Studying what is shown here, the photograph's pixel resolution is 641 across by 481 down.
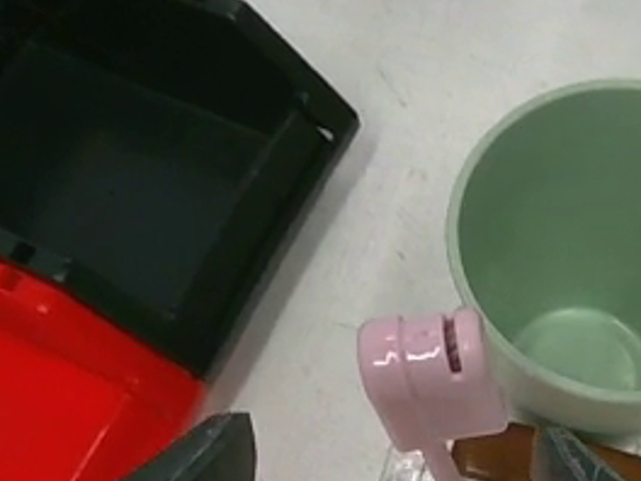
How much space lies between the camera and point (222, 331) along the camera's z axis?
348 millimetres

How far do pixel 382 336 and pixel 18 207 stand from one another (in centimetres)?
29.7

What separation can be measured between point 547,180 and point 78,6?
0.219m

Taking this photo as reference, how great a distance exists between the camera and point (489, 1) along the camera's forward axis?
0.429m

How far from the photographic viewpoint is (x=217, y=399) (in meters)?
0.371

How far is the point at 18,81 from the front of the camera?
45.0 centimetres

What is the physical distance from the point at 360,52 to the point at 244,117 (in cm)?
6.1

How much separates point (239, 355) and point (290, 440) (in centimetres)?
4.1

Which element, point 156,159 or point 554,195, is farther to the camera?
point 156,159

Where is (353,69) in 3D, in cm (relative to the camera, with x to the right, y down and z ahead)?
(1.5, -7.4, 42.5)

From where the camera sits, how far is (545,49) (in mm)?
412

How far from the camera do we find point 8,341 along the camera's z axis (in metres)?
0.394

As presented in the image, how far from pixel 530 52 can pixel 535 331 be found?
5.10 inches

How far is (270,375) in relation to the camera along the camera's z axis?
0.371 metres

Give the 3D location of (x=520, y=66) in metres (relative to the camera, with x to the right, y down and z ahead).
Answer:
(0.086, -0.074, 0.411)

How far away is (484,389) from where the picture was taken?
16.0cm

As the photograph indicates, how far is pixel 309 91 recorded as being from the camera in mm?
366

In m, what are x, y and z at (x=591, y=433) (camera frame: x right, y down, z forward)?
(0.075, 0.053, 0.256)

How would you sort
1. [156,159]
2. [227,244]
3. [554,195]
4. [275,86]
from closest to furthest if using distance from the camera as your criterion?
[554,195] < [227,244] < [275,86] < [156,159]

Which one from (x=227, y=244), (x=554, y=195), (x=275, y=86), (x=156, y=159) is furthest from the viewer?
(x=156, y=159)

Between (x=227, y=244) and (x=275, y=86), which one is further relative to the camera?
(x=275, y=86)

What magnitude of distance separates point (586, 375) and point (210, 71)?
0.188m

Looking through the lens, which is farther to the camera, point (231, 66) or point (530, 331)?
point (231, 66)
